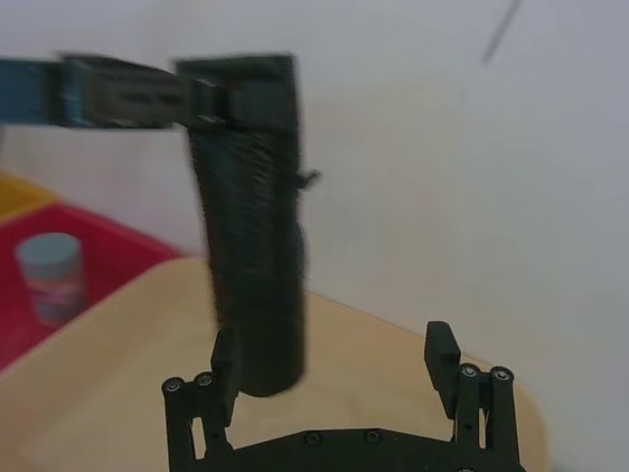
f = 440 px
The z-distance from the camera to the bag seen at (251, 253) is 187 mm.
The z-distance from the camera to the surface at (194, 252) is 481 mm.
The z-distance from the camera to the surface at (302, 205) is 387 mm.
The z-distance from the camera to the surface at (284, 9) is 320 mm.
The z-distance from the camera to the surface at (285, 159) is 177 mm.
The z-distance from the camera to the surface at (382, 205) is 350 mm.
